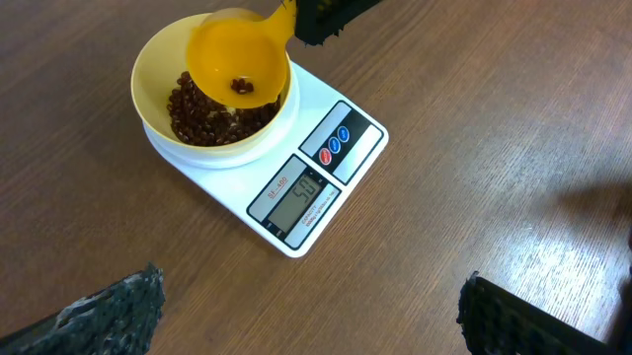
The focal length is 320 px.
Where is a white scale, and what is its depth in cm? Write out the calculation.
Pixel: (283, 191)
Opposite edges: (217, 200), (314, 77)
Apparent size = sqrt((314 - 217)^2 + (200 - 77)^2) = 157 px
Actual size ≈ 15.2 cm
Distance from the camera = focal length * actual size / apparent size = 320 * 15.2 / 157 = 31.0 cm
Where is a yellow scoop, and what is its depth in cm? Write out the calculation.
Pixel: (235, 49)
Opposite edges: (187, 54), (284, 54)
Apparent size = 284 - 187 = 97 px
Actual size ≈ 6.3 cm
Distance from the camera = focal length * actual size / apparent size = 320 * 6.3 / 97 = 20.8 cm
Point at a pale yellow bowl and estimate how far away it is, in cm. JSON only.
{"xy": [161, 63], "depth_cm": 26.8}
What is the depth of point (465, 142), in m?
0.333
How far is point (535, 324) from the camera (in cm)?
6.8
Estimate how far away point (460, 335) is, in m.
0.272
